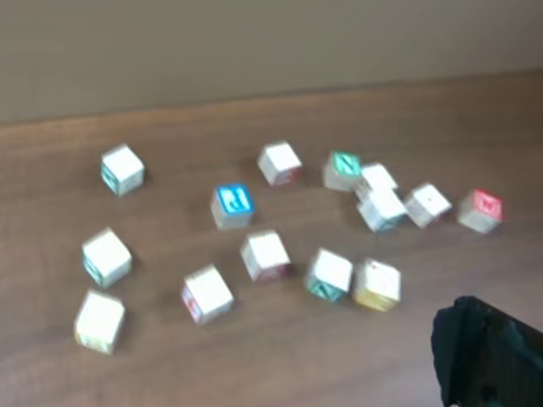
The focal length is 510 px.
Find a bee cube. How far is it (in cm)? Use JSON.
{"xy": [330, 270], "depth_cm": 45.4}
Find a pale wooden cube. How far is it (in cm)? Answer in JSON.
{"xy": [100, 315], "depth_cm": 39.4}
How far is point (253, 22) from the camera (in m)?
0.532
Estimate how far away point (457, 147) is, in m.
0.633
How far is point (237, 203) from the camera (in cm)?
48.3
